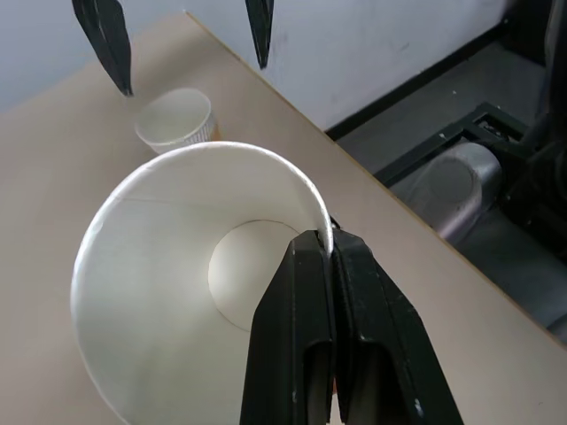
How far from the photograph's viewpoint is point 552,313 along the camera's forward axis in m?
0.384

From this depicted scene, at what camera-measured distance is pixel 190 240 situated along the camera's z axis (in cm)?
14.1

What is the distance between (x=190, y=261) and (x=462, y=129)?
4.044 feet

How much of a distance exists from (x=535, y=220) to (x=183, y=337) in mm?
448

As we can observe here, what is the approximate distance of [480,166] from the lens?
429mm

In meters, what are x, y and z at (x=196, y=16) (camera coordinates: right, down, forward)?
(-0.167, -0.377, 0.656)

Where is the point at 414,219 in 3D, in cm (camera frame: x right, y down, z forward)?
(11.3, 0.4, 30.4)

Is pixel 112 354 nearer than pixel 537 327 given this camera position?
Yes

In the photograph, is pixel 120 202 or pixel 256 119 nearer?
pixel 120 202

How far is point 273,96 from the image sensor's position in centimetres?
41.4

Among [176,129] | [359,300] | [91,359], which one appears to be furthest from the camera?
[176,129]

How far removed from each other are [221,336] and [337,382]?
83 millimetres

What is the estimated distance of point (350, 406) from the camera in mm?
66

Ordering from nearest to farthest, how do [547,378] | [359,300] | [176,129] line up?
[359,300], [547,378], [176,129]

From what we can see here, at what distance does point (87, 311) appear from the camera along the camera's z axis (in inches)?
3.70

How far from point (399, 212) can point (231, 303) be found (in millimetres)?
202

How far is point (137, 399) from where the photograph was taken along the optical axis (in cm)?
9.0

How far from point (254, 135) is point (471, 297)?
265mm

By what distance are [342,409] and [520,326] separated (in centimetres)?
24.7

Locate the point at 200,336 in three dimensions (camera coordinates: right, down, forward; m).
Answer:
(-0.032, 0.048, 0.135)

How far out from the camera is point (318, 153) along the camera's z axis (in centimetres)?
36.0

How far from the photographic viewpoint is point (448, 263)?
0.281 metres

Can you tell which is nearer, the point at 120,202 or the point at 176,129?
the point at 120,202
